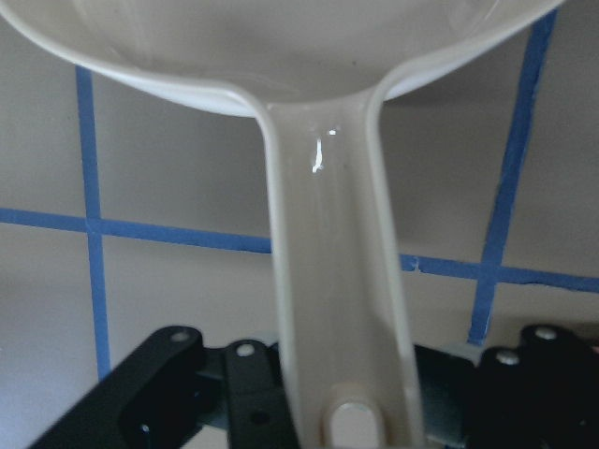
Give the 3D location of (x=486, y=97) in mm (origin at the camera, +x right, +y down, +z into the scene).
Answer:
(95, -67, 233)

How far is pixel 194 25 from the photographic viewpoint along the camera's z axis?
19.6 cm

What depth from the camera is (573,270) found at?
248 mm

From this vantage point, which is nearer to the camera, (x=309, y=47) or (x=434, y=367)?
(x=434, y=367)

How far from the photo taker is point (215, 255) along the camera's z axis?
273 mm

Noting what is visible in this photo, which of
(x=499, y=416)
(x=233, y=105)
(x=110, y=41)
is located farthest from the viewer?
(x=110, y=41)

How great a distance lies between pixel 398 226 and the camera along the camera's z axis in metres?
0.253

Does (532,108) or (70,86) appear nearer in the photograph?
(532,108)

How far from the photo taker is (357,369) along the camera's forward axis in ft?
0.400

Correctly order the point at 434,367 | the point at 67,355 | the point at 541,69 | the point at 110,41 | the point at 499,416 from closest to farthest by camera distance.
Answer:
the point at 499,416 → the point at 434,367 → the point at 110,41 → the point at 541,69 → the point at 67,355

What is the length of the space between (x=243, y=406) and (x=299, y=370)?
0.025 metres

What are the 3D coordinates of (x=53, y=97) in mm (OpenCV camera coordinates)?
(-153, -76, 264)

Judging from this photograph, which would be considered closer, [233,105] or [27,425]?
[233,105]

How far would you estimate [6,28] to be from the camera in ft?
0.843

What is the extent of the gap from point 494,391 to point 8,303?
32.6cm

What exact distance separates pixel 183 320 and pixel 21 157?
14.6 cm

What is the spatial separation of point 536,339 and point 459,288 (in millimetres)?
155

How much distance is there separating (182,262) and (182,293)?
0.021 meters

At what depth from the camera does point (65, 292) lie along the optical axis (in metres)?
0.295

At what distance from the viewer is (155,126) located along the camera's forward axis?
25.9cm

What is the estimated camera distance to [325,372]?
11.9 centimetres

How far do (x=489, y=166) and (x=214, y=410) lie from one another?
195 mm

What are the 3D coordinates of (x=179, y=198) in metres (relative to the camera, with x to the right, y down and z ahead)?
(-0.078, -0.015, 0.268)
